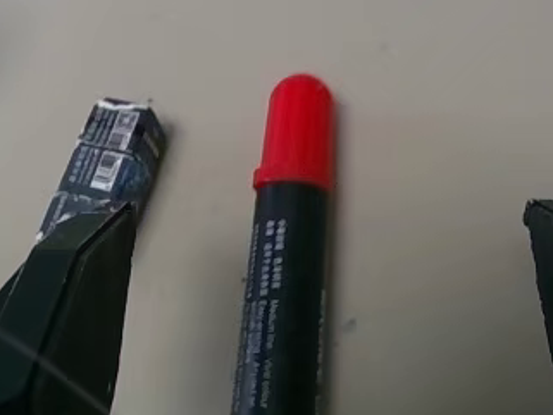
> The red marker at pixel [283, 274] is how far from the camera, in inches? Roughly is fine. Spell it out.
six inches
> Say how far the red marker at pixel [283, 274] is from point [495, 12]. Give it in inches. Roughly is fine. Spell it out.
four inches
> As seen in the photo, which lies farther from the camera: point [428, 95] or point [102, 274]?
point [428, 95]
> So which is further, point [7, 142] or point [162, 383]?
point [7, 142]
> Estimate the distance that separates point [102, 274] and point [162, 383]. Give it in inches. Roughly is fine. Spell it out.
two inches
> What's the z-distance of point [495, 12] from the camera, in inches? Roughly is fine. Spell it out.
seven inches
